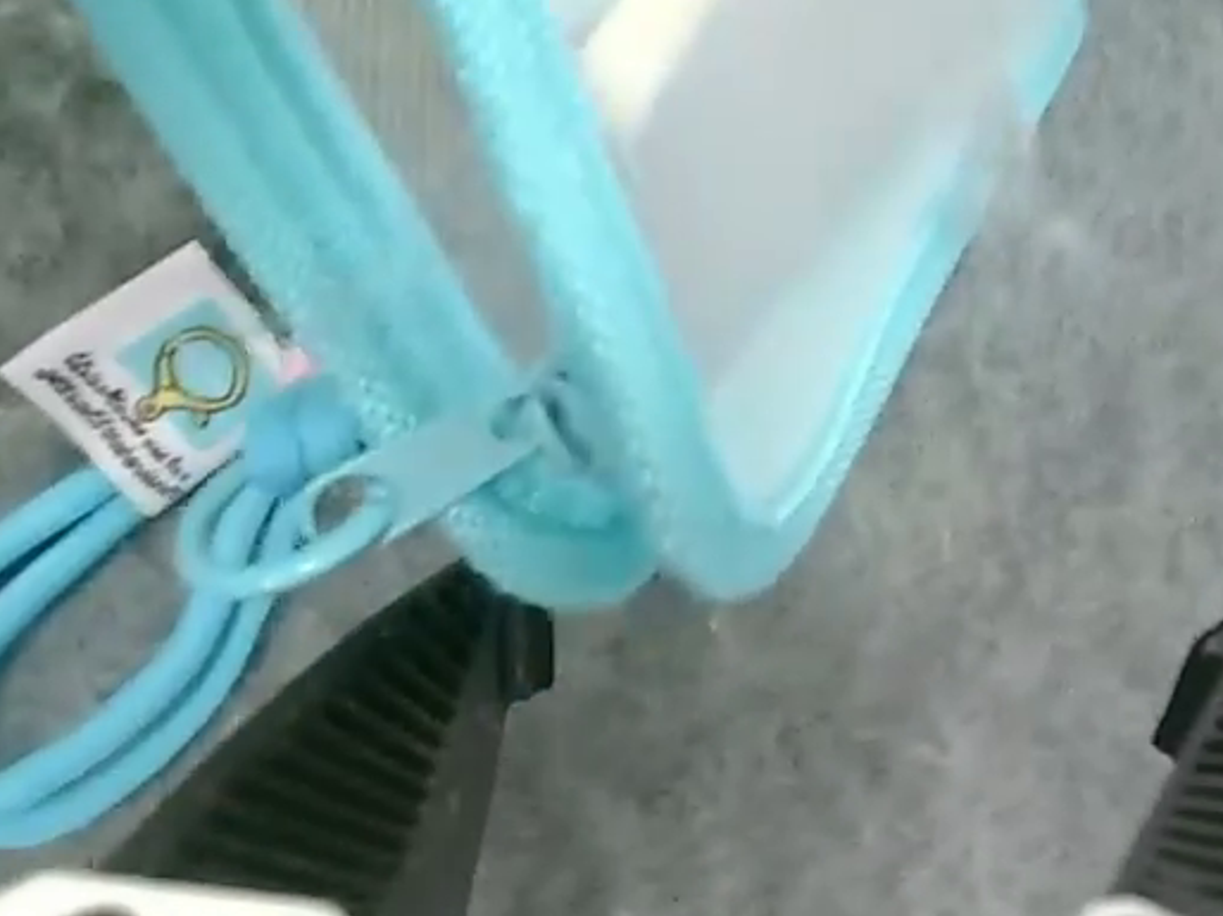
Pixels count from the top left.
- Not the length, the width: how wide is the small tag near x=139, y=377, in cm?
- 3.1 cm
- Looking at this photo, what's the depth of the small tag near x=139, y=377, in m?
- Roughly 0.154 m from the viewpoint.
